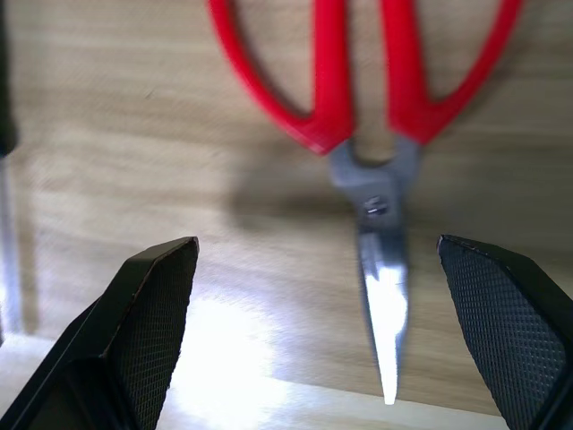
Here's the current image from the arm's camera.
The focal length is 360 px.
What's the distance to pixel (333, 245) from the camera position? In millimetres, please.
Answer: 114 mm
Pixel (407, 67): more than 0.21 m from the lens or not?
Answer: No
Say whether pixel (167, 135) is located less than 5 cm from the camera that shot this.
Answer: No
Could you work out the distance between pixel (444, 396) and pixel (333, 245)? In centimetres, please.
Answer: 6.0 cm
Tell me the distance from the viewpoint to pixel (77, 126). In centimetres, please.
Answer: 12.2 cm
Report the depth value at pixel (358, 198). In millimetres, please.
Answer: 106 mm
